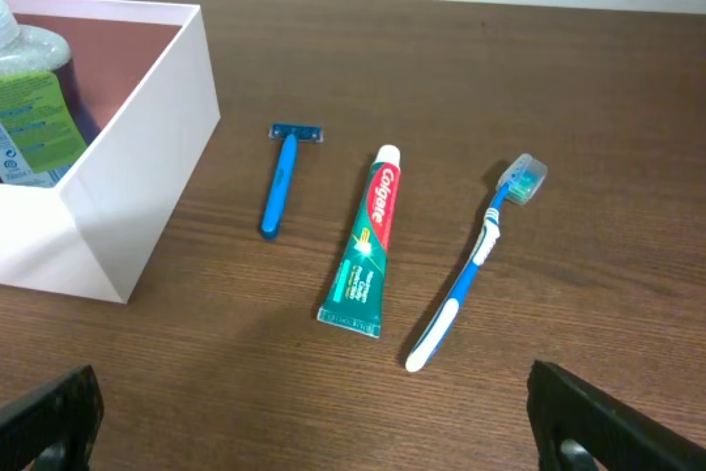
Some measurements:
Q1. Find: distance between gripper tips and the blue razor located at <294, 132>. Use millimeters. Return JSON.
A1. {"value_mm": 271}

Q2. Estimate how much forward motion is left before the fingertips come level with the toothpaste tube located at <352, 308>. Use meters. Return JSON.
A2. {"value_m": 0.125}

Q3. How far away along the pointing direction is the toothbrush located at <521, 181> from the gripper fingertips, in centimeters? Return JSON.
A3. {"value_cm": 21.2}

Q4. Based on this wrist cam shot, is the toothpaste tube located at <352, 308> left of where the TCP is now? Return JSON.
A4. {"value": false}

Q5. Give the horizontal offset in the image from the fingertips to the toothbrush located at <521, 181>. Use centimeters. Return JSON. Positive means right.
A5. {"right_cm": 15.0}

